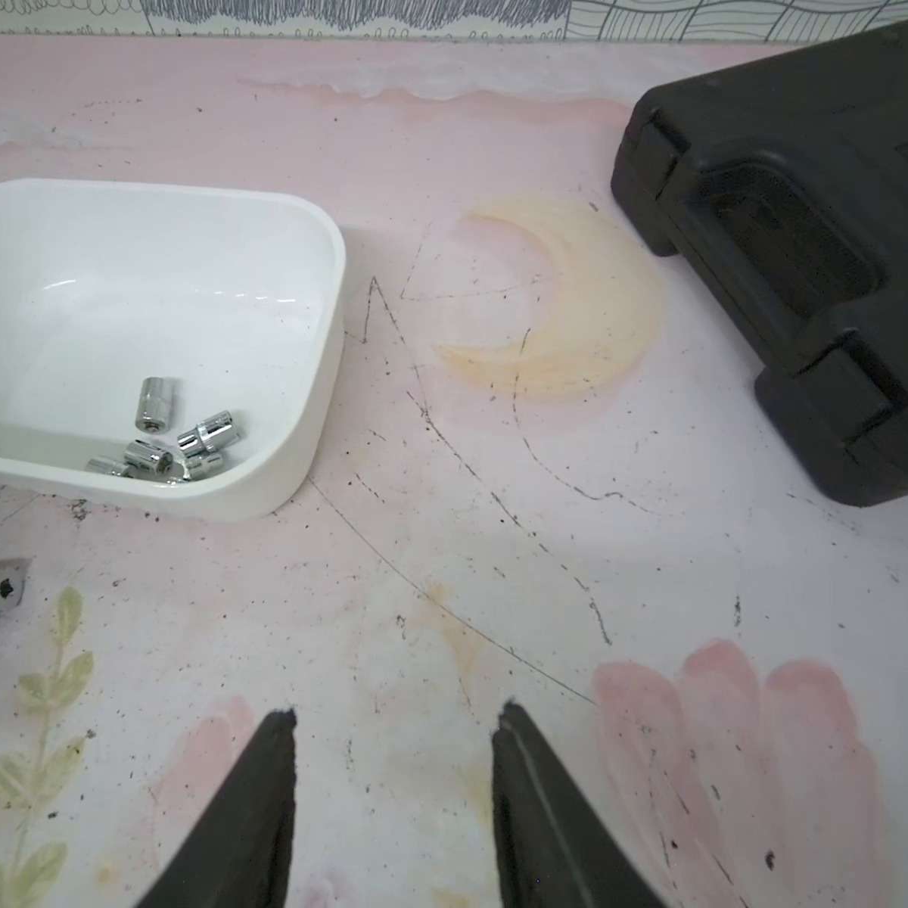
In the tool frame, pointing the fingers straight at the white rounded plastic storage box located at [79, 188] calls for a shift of 7.0 inches left and 3.2 inches up.
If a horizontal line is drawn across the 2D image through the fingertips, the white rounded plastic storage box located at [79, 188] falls above it.
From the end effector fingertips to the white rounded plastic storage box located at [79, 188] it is 12.8 inches.
